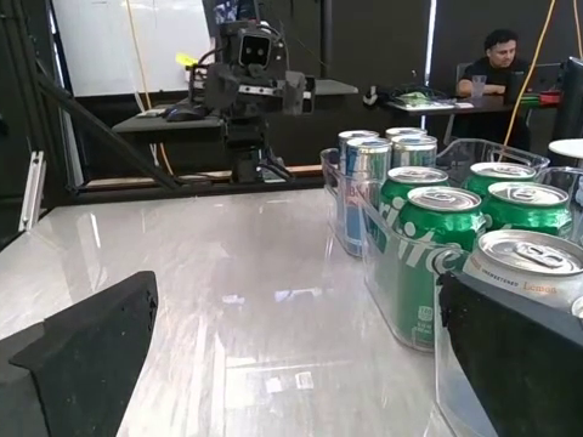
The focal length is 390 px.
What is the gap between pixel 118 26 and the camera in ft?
9.38

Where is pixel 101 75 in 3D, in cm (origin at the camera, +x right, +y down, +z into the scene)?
(-149.8, -112.5, 298.8)

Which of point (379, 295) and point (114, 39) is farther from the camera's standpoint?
point (114, 39)

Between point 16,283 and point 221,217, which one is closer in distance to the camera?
point 16,283

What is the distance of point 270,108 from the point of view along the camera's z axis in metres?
0.59

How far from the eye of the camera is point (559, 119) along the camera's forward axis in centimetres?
247.2

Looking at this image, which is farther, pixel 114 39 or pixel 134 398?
pixel 114 39

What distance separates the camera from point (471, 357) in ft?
0.31

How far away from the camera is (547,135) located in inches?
105.88

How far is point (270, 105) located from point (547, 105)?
2625mm

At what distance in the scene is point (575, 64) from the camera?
92.91 inches

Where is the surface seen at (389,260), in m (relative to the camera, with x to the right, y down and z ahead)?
(0.084, 0.036, 0.352)

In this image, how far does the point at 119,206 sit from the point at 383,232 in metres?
0.56

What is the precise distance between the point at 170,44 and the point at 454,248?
121.09 inches

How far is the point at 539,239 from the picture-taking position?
252mm

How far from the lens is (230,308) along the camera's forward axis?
0.41 meters

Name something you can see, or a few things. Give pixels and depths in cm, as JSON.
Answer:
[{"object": "table", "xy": [490, 105], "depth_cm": 277.1}]

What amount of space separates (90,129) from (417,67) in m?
3.07
